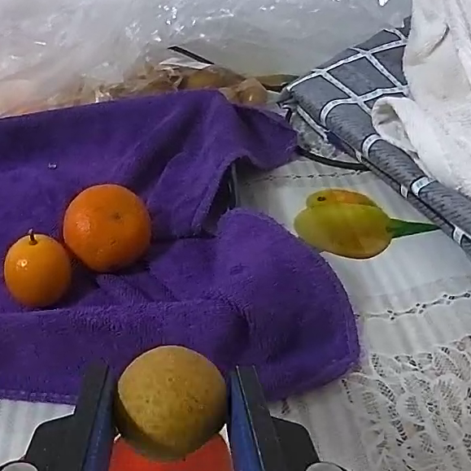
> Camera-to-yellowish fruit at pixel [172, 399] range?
~4.1 inches
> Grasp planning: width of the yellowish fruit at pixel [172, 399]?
~1.0 inches
